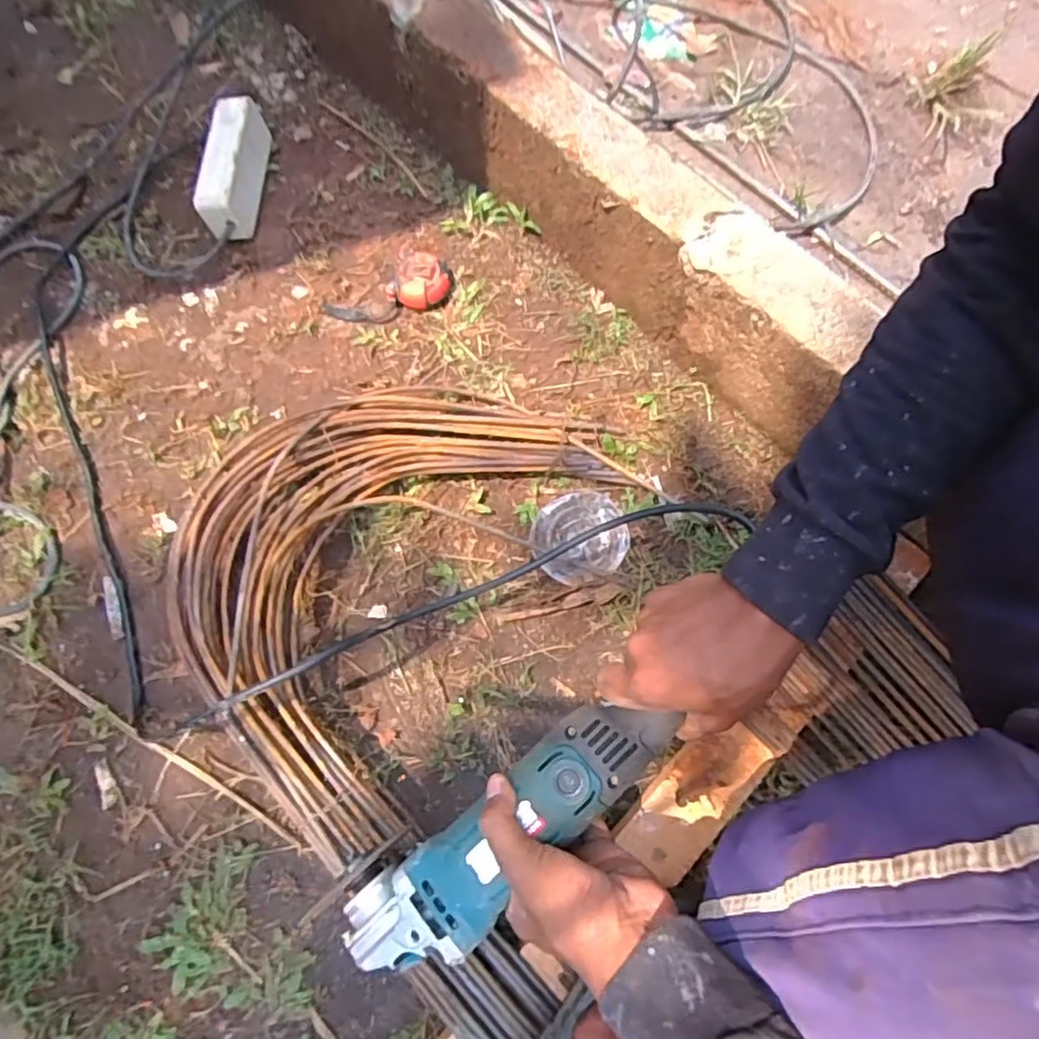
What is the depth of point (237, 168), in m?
0.677
